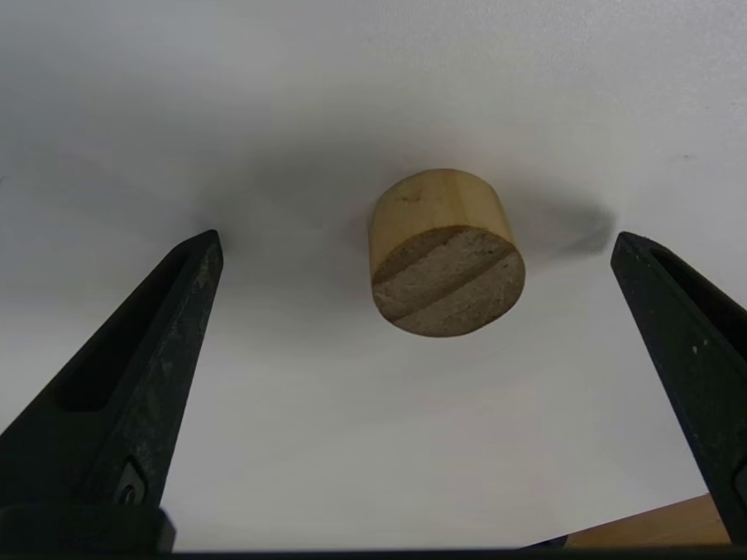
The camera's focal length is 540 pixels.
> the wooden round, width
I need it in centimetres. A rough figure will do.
approx. 3 cm
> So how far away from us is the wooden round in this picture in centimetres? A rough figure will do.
approx. 11 cm
